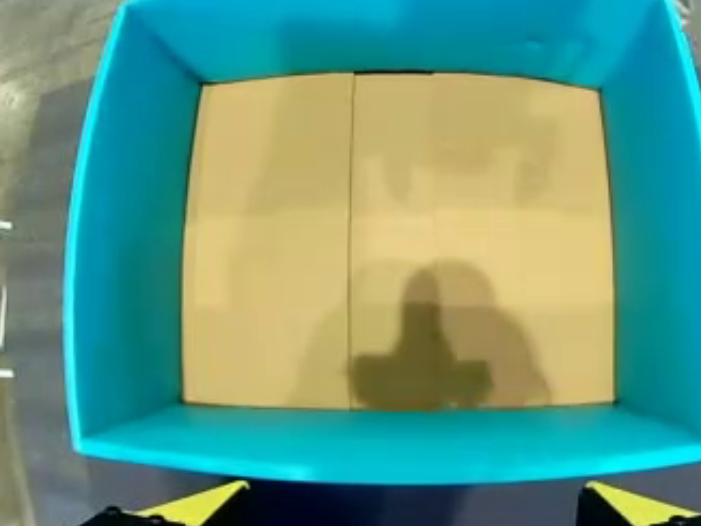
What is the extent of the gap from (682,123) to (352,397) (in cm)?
29.8

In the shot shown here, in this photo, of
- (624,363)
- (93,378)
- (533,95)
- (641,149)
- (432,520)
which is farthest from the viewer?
(533,95)

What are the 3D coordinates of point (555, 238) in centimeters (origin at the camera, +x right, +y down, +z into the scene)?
(15.7, -2.2, 32.9)

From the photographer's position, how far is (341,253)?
13.82 inches

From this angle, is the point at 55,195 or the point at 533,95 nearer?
the point at 533,95

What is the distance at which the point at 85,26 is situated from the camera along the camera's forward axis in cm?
126.3

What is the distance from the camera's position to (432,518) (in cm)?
31.8

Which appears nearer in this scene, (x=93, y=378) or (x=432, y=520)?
(x=93, y=378)

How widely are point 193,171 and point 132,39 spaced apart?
13.4cm

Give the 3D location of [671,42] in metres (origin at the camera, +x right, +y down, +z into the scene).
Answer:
(0.189, -0.146, 0.207)

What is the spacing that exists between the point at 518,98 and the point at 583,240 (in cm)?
13.1

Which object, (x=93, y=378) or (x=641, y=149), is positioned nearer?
(x=93, y=378)

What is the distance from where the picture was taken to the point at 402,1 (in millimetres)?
275

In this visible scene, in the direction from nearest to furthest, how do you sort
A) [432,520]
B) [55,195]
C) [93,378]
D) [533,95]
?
[93,378] → [432,520] → [533,95] → [55,195]

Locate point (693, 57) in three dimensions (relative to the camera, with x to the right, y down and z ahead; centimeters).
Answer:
(33.5, -22.8, 33.5)

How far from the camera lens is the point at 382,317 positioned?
0.340 metres

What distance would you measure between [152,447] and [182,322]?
15.1 cm

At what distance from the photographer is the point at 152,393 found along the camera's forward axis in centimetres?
31.0

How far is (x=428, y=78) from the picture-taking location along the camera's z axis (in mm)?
359

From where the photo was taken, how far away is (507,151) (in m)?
0.343

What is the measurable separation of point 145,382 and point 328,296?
15.4cm

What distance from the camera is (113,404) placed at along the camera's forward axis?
261 mm

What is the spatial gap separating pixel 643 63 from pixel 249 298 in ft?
1.132
